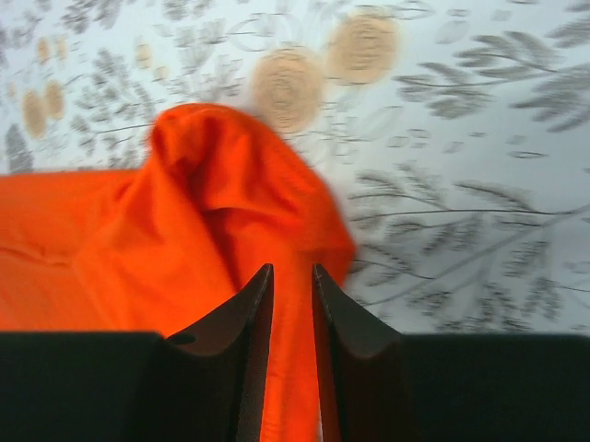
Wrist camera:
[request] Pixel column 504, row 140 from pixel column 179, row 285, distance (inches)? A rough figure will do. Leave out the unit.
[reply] 8
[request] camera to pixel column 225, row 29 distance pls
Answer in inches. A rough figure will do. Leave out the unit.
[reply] 7
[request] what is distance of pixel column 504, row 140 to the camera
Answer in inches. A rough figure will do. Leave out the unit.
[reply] 5
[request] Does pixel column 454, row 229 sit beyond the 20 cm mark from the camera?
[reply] Nope.
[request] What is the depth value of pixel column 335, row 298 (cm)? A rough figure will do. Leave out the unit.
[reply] 10
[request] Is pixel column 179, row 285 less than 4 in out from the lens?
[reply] Nope.
